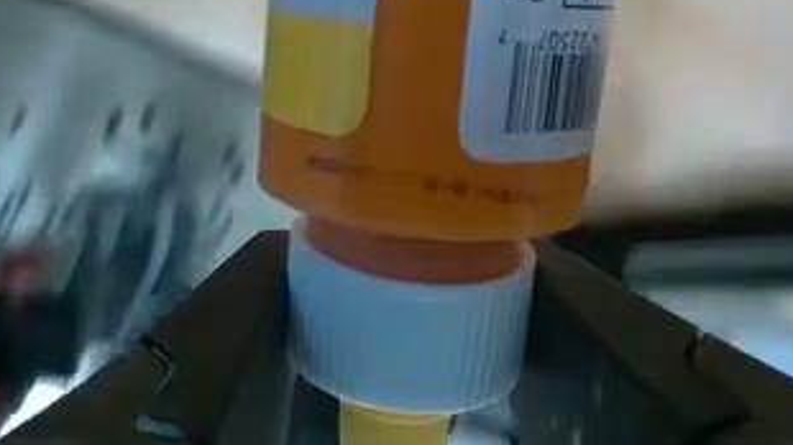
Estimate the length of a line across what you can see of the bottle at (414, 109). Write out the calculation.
Physical size ≈ 3.3 cm
Endpoints: (264, 97), (593, 124)
Size in the image = √((593 − 264)² + (124 − 97)²) = 330 px
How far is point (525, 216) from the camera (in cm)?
7.9
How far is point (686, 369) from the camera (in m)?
0.07
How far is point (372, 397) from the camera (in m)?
0.08
